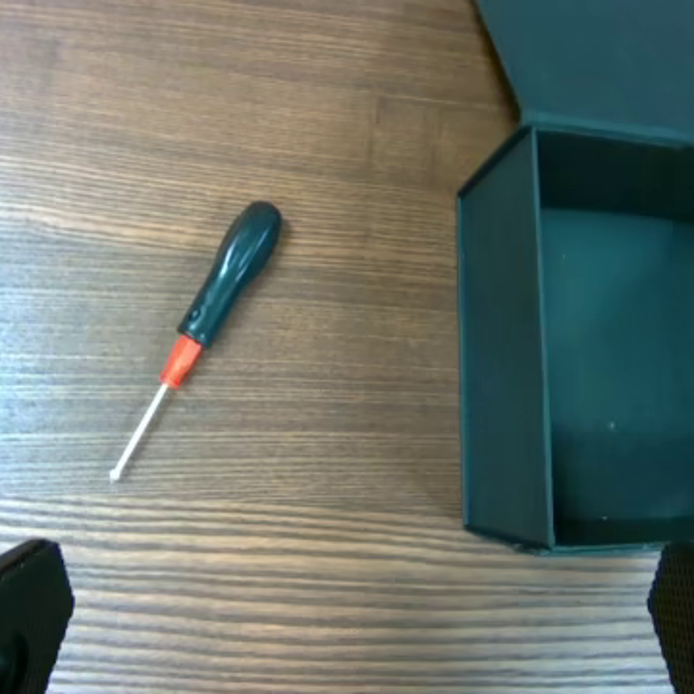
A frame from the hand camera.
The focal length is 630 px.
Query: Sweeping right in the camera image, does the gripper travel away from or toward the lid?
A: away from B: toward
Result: B
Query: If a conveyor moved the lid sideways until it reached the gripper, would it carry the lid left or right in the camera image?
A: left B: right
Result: A
